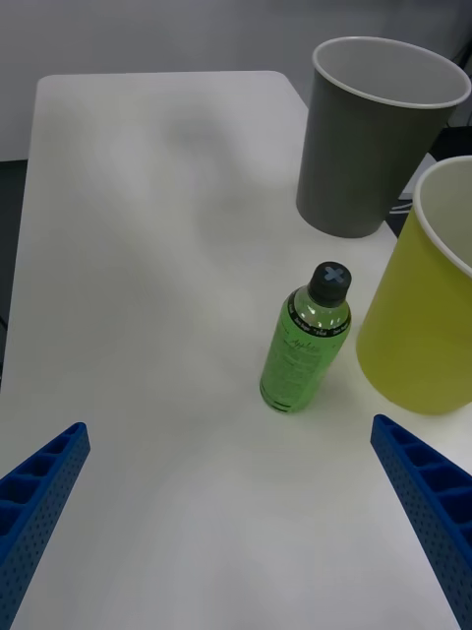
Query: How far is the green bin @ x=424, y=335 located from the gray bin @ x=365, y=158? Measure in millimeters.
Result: 273mm.
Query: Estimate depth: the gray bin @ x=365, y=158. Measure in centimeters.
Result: 51.5cm.
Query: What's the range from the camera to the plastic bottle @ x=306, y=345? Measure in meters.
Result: 0.333m.
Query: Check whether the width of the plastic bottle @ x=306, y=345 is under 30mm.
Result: No.
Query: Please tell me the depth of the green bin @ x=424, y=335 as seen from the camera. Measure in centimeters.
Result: 36.6cm.
